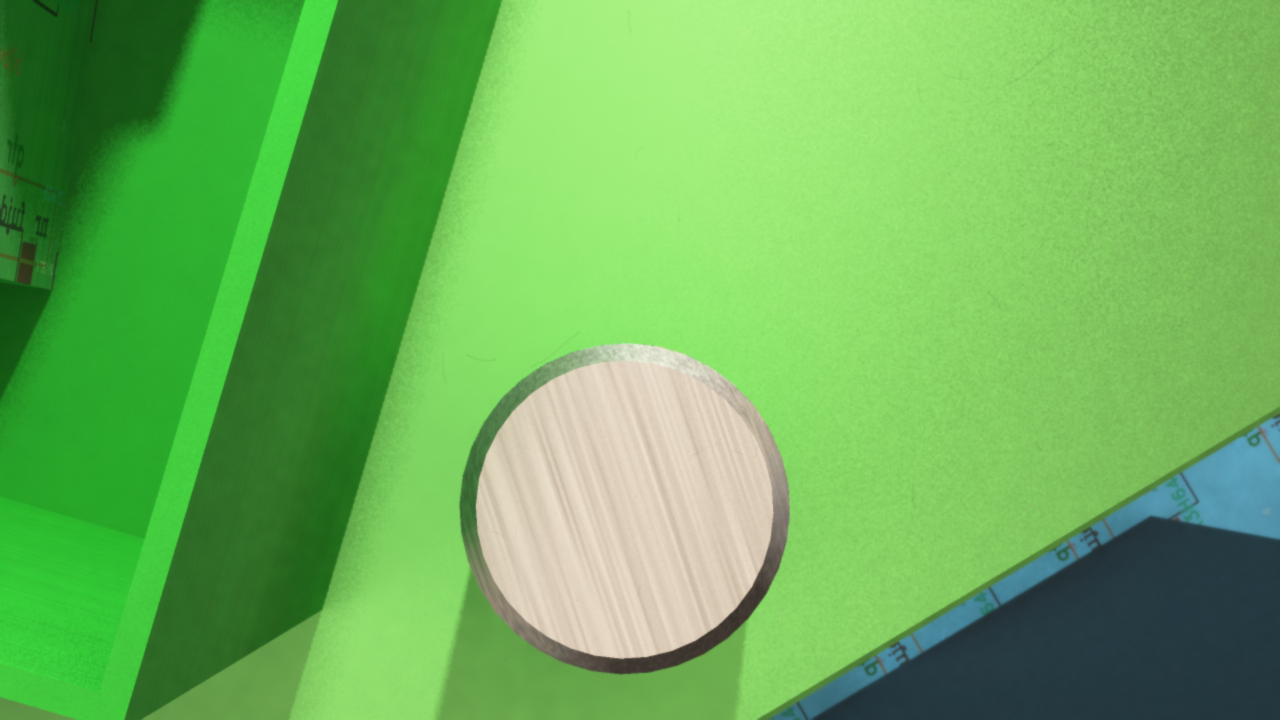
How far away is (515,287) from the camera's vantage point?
0.56m

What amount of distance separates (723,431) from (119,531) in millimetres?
195

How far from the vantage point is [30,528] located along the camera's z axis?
51.3cm

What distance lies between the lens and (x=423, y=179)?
51.2cm

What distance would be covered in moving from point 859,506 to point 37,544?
0.22 m

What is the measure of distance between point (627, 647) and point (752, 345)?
135 millimetres

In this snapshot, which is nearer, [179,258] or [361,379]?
[361,379]

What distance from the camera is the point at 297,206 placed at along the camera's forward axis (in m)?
0.36

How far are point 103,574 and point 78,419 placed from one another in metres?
0.10

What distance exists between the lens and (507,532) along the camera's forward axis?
17.76 inches

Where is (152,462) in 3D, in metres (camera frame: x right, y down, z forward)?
(-0.134, 0.028, 0.558)

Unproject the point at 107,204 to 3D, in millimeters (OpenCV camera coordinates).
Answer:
(-147, -43, 560)

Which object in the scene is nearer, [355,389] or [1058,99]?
[355,389]

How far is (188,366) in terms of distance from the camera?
0.56m

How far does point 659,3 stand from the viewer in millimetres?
565

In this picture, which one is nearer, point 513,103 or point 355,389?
point 355,389

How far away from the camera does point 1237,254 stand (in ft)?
1.85

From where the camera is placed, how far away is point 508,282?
22.17 inches

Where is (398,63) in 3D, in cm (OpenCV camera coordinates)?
(-5.0, -6.2, 42.4)

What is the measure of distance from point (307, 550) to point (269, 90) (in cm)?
13.8

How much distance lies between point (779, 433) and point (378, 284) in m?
0.13
